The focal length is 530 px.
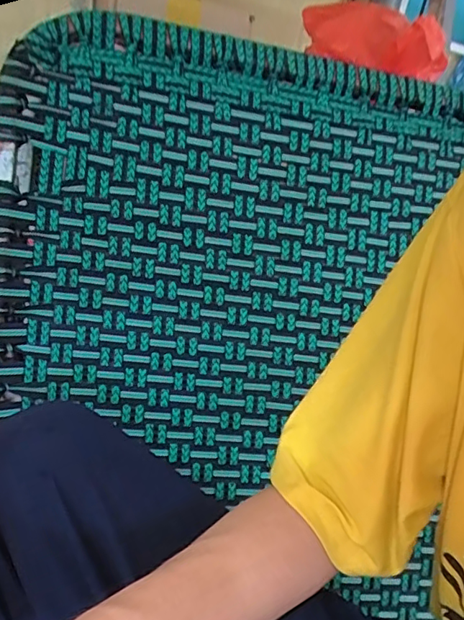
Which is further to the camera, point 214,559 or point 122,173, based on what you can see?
point 122,173

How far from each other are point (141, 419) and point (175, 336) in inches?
3.87

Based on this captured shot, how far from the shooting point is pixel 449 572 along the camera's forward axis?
1.024 feet

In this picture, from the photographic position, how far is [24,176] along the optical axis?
0.627m

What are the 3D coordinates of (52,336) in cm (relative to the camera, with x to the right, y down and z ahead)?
(-18.9, 2.8, 55.3)

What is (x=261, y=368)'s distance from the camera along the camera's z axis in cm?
61.9

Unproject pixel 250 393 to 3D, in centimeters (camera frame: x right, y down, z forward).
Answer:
(2.1, 9.7, 61.5)

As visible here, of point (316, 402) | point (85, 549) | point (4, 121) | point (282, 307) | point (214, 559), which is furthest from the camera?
point (282, 307)

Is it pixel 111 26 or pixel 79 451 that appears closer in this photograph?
pixel 79 451

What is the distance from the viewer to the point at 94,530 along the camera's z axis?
1.018ft

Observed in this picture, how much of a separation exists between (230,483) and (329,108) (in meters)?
0.456

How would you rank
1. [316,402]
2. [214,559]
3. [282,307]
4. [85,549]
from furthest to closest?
[282,307] → [316,402] → [85,549] → [214,559]

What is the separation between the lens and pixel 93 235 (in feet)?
1.864

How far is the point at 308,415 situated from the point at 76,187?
35.6cm

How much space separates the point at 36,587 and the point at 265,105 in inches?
21.17

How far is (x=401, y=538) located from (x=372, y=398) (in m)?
0.085

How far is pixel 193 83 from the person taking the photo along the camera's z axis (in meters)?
0.608

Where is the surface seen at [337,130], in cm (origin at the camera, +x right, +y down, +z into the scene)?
(12.5, -21.2, 65.8)

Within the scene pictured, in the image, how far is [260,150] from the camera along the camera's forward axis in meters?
0.624

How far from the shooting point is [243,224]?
61.7cm

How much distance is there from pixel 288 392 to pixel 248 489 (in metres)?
0.122

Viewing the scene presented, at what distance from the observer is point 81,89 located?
56.7cm

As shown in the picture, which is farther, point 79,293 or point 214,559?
point 79,293
